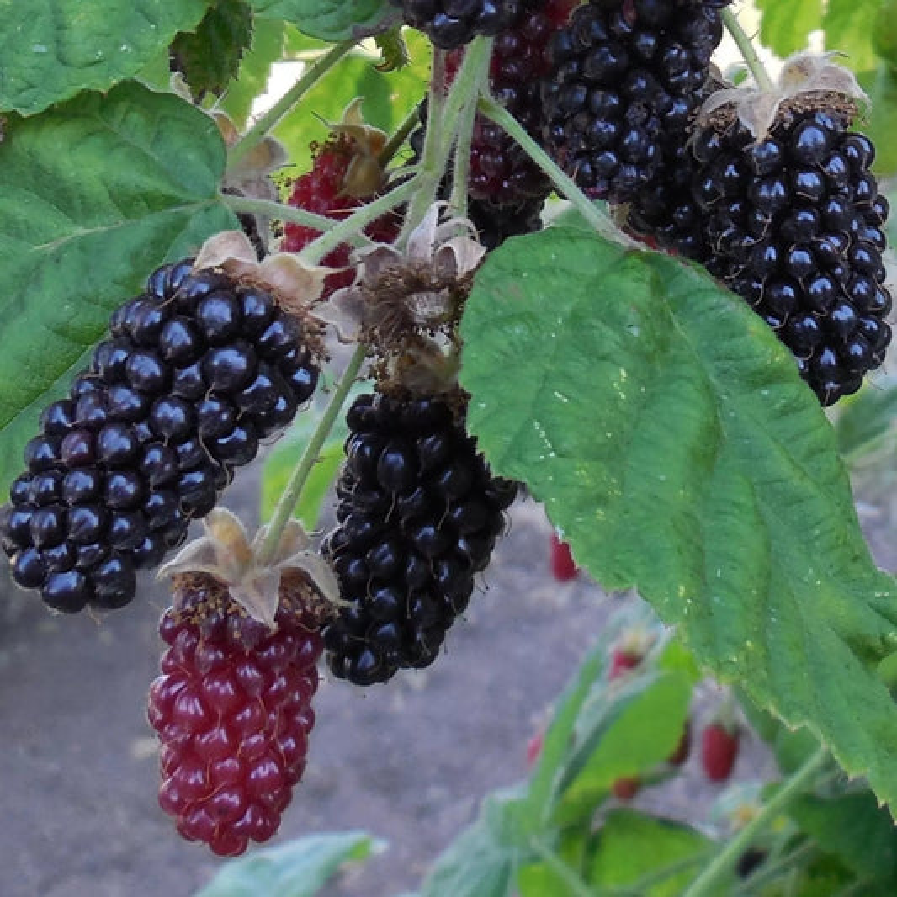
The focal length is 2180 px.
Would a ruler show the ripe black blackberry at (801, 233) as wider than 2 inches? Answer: Nope.
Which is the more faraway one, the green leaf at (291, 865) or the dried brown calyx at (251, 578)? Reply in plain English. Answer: It would be the green leaf.
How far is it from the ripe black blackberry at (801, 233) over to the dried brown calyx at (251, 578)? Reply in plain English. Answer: Looks like 3.0 inches.
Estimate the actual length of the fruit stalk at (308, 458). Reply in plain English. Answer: About 1.1 inches, I think.
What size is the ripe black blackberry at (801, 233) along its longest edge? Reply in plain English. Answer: 1.3 inches.
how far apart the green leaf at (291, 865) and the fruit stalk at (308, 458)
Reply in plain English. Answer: roughly 11.7 inches
